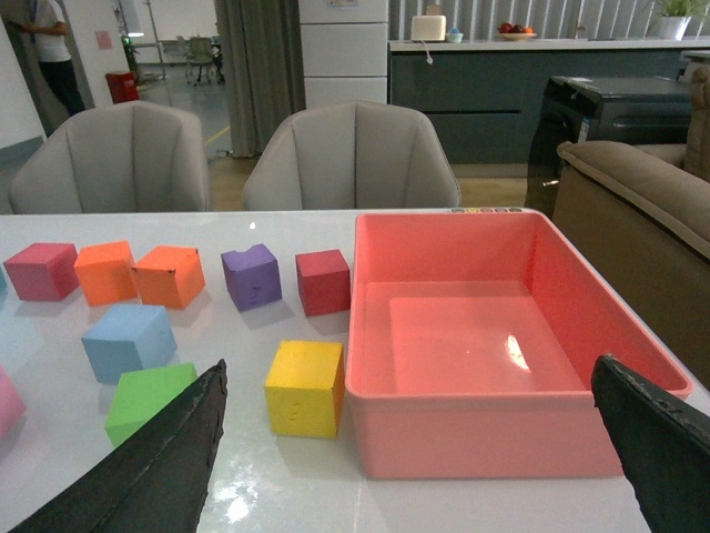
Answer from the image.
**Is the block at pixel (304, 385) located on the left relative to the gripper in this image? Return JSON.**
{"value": true}

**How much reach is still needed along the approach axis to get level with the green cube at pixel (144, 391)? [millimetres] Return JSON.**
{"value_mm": 190}

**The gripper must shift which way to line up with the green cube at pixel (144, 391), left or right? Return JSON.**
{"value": "left"}

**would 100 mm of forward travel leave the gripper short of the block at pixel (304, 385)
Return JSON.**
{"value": true}

